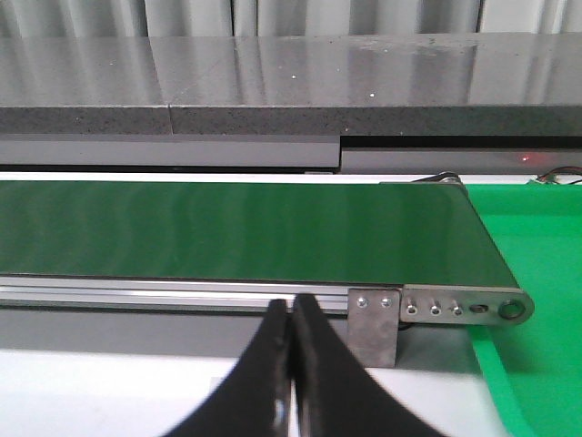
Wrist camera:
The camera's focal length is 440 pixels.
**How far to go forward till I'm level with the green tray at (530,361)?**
Approximately 0.151 m.

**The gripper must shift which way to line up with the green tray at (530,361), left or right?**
Right.

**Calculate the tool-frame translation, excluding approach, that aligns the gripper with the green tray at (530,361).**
Right 0.164 m / down 0.136 m.

